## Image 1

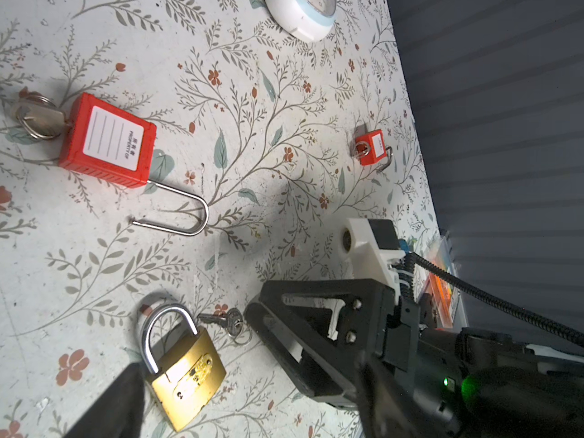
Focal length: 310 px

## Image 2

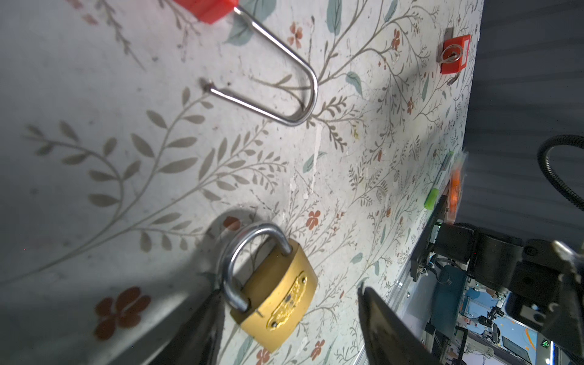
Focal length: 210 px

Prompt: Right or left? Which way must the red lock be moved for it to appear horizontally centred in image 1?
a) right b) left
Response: a)

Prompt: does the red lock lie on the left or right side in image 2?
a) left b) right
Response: b)

